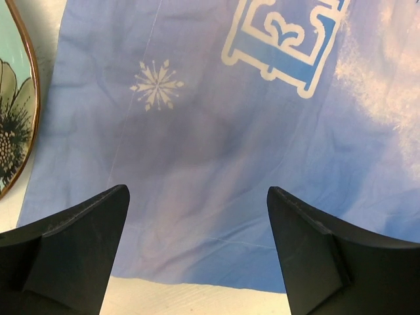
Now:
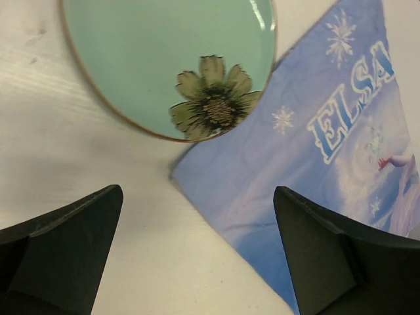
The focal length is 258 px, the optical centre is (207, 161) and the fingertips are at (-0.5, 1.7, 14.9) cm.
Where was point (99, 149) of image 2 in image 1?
out of view
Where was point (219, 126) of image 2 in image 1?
[4, 174]
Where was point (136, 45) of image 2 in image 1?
out of view
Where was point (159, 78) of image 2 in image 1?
out of view
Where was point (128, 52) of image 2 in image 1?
out of view
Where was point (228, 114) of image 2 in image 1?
[9, 146]
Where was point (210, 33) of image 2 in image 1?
out of view
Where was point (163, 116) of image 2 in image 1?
out of view
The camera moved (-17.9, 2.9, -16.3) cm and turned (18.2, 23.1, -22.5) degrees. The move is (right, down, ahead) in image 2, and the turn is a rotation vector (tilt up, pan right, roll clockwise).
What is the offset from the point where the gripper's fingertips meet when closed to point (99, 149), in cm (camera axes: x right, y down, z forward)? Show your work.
Same point in image 1: out of view, so can't triangulate
Depth by eye ≈ 21.3 cm
Right of the camera = (x − centre x) × depth ÷ focal length = (99 − 207) × 21.3 ÷ 258 = -8.9 cm
Down from the camera = (y − centre y) × depth ÷ focal length = (149 − 161) × 21.3 ÷ 258 = -1.0 cm
From the fingertips = (right, down, depth) − fingertips = (-8.9, -1.0, 21.3) − (-0.5, 1.7, 14.9) = (-8.4, -2.7, 6.4) cm
If I closed now, would that point be between the fingertips? no
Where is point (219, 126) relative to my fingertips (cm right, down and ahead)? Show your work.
Same point in image 1: (4, 174)
Lens distortion: small
With the camera's turn undone = (4, 174) rotated by (-18.2, -23.1, 22.5) degrees = (-269, 130)
Shift in x = -269 − 219 = -488 px
Pixels from centre = -269 − 207 = -476 px
Depth = (focal length × move right − pixels from centre × move ahead) ÷ shift = (258 × (-17.9) − (-476) × (-16.3)) ÷ (-488) = (-4618.2 − 7758.8) ÷ (-488) = -12377 ÷ (-488) = 25.4 cm
Right of the camera = (x − centre x) × depth ÷ focal length = (219 − 207) × 25.4 ÷ 258 = 1.2 cm
Down from the camera = (y − centre y) × depth ÷ focal length = (126 − 161) × 25.4 ÷ 258 = -3.4 cm
From the fingertips = (right, down, depth) − fingertips = (1.2, -3.4, 25.4) − (-0.5, 1.7, 14.9) = (1.7, -5.1, 10.5) cm
If I closed now, would that point be between the fingertips? no
